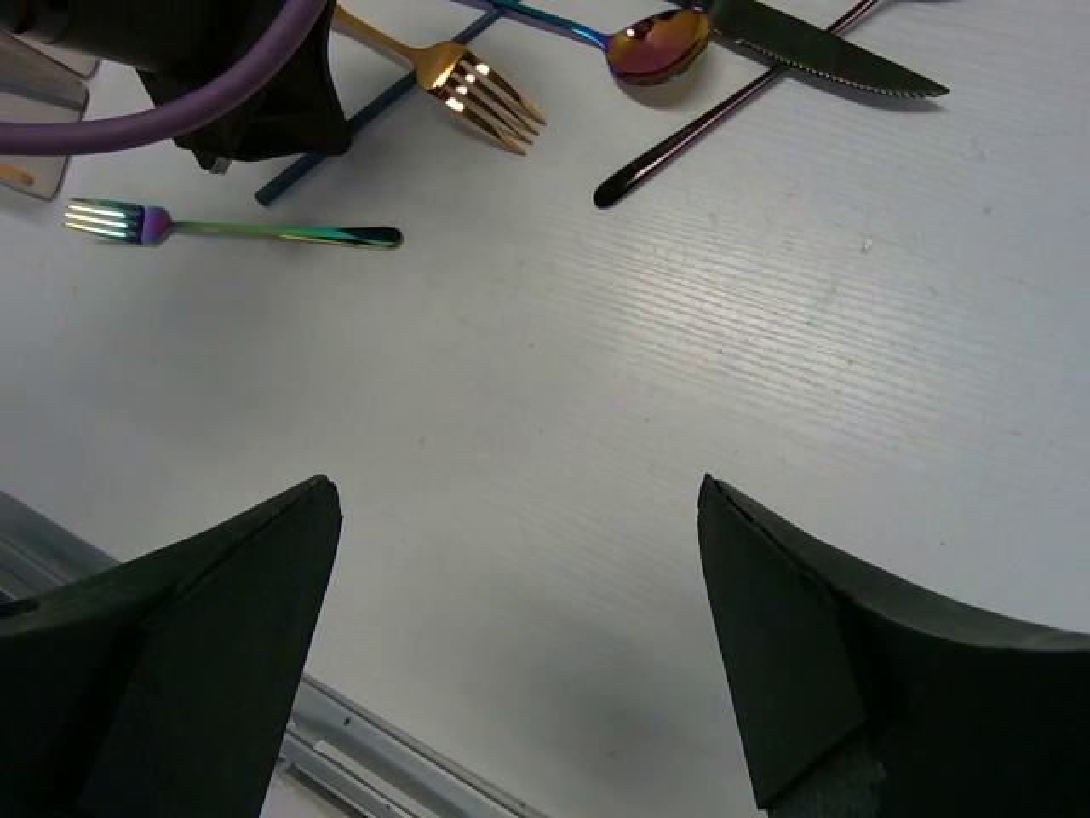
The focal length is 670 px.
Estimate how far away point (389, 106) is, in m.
0.349
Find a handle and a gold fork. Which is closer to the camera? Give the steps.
Handle: at (346, 237), depth ≈ 34.9 cm
Gold fork: at (452, 72), depth ≈ 31.5 cm
Comparison: 31.5 < 34.9
Closer: gold fork
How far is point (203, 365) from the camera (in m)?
0.372
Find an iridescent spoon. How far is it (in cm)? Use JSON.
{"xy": [656, 50], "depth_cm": 28.7}
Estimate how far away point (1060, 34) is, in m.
0.264
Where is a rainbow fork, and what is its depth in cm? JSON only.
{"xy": [126, 222], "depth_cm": 38.9}
